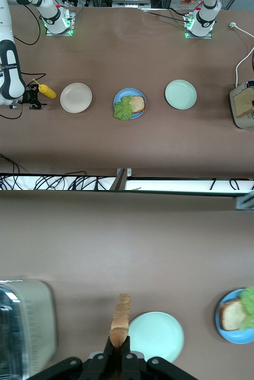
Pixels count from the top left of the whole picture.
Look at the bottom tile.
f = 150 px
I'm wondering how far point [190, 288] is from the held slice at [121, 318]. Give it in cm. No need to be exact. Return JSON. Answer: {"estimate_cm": 43}
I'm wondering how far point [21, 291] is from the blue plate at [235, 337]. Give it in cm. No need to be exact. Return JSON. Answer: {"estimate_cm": 68}
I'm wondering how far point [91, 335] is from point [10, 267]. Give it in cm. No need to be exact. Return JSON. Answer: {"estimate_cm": 33}
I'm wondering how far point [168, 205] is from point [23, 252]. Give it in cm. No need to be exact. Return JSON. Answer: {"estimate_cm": 49}
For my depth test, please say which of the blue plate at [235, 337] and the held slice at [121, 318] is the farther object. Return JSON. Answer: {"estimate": "blue plate"}
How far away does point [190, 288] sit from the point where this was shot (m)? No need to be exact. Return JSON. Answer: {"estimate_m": 0.54}
